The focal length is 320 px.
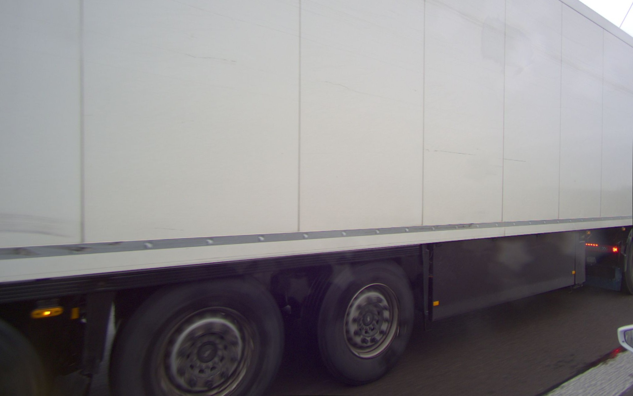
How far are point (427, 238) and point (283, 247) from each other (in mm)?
1368

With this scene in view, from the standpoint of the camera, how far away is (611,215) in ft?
16.0

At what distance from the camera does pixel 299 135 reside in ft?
7.32

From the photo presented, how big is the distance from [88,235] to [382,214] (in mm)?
1974

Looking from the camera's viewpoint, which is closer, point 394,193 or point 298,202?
point 298,202

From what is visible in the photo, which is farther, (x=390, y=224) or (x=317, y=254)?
(x=390, y=224)

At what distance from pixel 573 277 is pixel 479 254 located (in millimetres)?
1896

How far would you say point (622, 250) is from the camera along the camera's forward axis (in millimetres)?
5299

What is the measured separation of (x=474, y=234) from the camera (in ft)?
10.1

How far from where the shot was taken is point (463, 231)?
3.12 m

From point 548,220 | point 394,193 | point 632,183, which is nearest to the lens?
point 394,193

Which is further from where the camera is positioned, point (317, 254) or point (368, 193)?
point (368, 193)

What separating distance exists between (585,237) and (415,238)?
2841 millimetres

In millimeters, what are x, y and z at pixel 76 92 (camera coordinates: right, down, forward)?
(-1201, -514, 1611)

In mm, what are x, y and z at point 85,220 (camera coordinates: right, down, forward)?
(-1158, 96, 1611)

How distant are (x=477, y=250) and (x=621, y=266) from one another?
3062 millimetres

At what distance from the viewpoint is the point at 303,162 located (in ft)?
7.26

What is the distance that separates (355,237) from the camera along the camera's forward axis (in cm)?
245

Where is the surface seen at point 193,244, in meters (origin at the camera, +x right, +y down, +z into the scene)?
(-0.71, 0.24, 1.82)

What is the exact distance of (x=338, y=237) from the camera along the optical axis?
2353 millimetres

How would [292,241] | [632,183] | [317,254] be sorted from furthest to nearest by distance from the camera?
1. [632,183]
2. [317,254]
3. [292,241]

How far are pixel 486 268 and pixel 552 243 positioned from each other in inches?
63.4

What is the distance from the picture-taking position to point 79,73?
160 centimetres
